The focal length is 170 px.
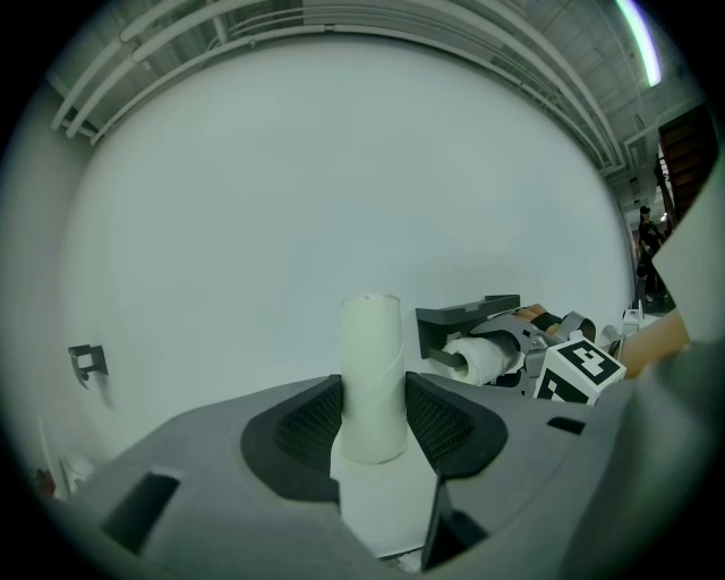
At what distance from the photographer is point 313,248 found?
0.282 meters

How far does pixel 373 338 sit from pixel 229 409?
85 mm

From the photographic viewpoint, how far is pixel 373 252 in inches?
11.57

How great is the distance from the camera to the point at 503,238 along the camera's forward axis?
1.090 ft

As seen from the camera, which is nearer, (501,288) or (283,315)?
(283,315)

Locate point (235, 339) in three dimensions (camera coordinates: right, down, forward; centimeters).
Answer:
(-23.5, 9.0, 25.7)

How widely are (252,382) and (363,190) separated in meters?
0.409

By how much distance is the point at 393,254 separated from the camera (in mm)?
298

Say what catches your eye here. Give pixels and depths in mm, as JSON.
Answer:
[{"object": "holder", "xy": [467, 320], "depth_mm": 214}, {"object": "roll", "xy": [476, 359], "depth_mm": 186}]

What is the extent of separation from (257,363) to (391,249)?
313 millimetres

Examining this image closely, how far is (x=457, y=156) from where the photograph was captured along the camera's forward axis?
12.84 inches

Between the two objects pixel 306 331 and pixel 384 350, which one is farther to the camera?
pixel 306 331

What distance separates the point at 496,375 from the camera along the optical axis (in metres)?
0.184

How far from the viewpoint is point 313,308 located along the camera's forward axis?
0.912 ft

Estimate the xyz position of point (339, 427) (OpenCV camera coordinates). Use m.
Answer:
(-0.019, 0.099, 0.102)

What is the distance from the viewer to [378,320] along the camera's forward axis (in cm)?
10.8

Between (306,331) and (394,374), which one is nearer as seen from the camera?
(394,374)

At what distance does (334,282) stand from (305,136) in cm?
33.4
